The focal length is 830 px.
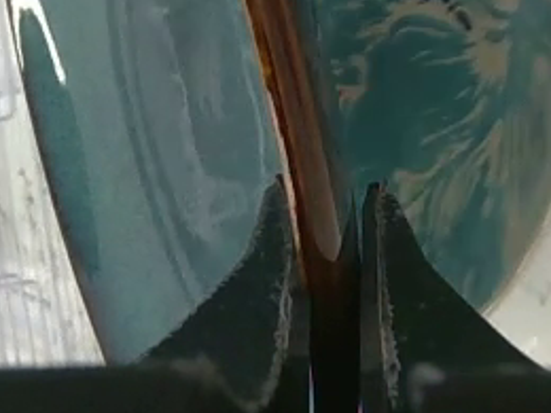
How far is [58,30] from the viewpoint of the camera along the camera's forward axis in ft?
0.74

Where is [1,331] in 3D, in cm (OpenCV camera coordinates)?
(-18.7, 8.4, 60.2)

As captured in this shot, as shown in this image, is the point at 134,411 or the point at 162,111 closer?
the point at 134,411

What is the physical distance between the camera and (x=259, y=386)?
2.76 inches

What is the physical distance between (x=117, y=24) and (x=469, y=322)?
5.42 inches

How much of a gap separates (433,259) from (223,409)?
17.5cm

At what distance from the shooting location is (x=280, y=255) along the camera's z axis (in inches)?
4.42

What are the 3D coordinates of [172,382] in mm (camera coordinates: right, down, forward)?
(-4, 7, 38)

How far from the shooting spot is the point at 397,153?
22.8 centimetres

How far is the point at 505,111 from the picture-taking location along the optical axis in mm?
186

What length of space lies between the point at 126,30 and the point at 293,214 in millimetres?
102

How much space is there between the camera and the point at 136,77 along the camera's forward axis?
199 millimetres

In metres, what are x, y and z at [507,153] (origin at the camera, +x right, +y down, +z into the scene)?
(0.053, -0.012, 0.186)

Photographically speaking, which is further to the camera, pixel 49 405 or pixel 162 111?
pixel 162 111

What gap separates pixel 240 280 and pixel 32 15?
6.29 inches

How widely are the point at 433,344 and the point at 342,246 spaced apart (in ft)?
0.10

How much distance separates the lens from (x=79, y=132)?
0.760 ft

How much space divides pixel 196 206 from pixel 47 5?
0.258ft

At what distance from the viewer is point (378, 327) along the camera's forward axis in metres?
0.09

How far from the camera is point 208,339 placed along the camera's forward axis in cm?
8.7
